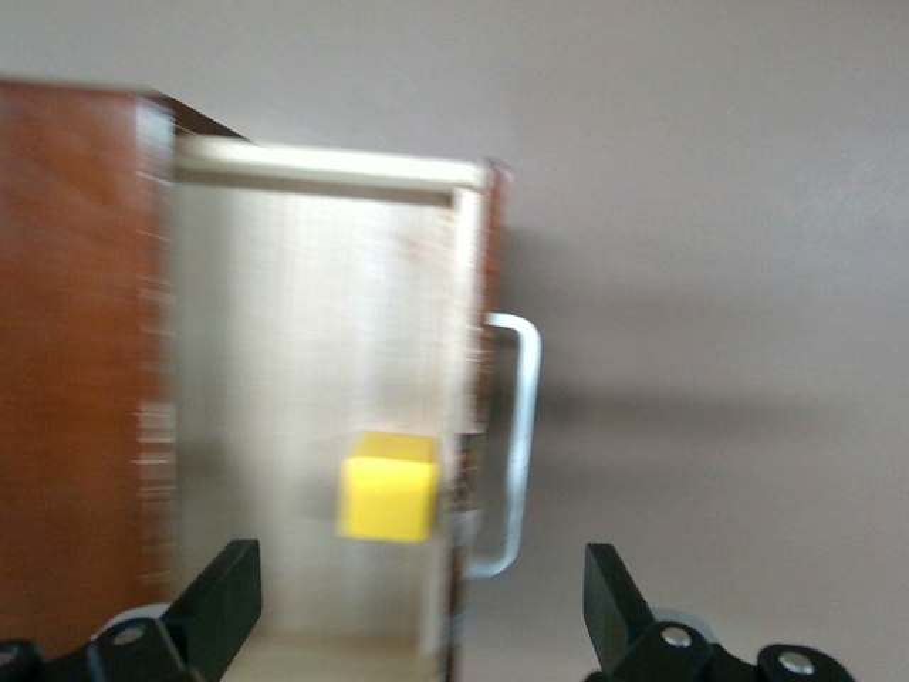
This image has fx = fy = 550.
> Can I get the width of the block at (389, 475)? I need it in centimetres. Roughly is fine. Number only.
5
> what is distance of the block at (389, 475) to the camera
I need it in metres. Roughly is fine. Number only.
0.31
